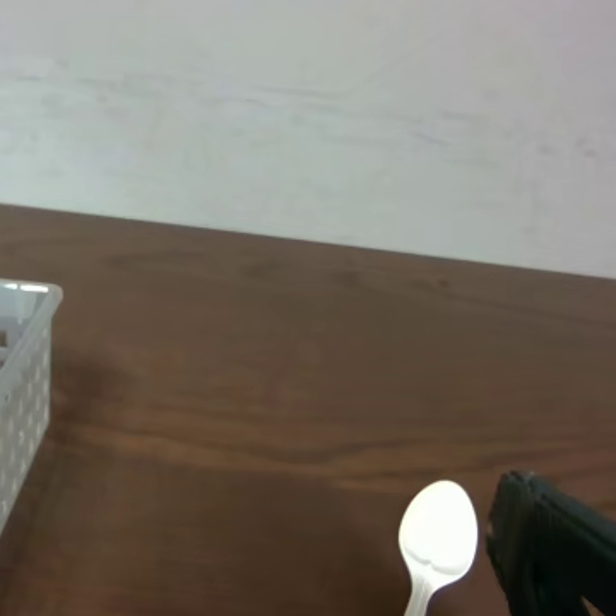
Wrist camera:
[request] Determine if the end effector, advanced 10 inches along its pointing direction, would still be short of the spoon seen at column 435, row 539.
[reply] No
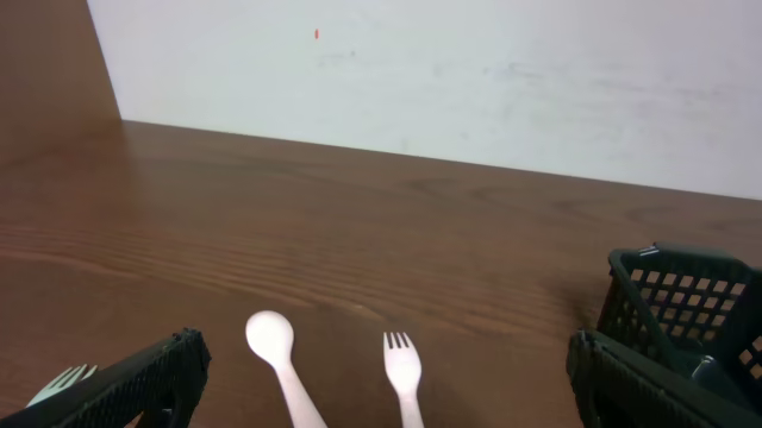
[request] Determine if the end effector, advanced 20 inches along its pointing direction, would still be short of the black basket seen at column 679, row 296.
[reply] No
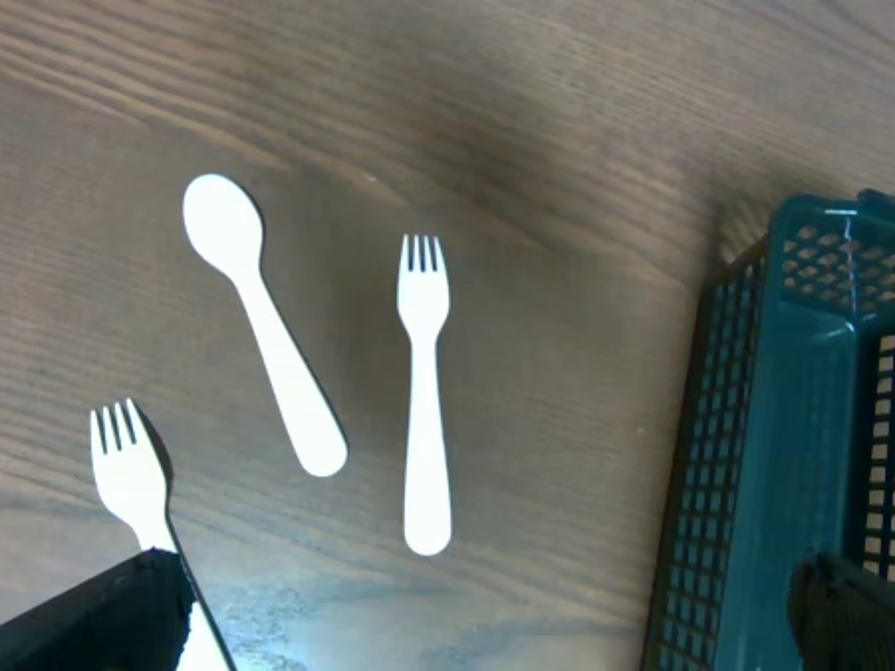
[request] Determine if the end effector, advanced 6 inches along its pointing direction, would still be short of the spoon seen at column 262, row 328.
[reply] Yes
